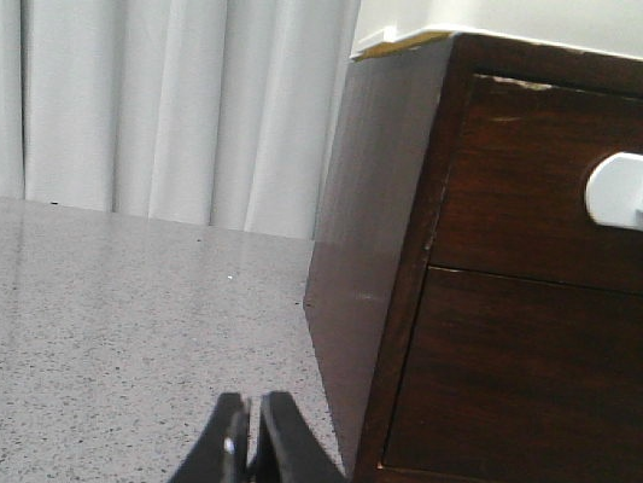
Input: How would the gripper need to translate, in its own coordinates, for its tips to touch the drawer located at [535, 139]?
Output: right 11.3 centimeters; up 3.5 centimeters; forward 14.3 centimeters
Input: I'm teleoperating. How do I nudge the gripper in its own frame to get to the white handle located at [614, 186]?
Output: right 14.5 centimeters; up 1.7 centimeters; forward 13.7 centimeters
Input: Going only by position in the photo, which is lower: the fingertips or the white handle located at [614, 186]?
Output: the fingertips
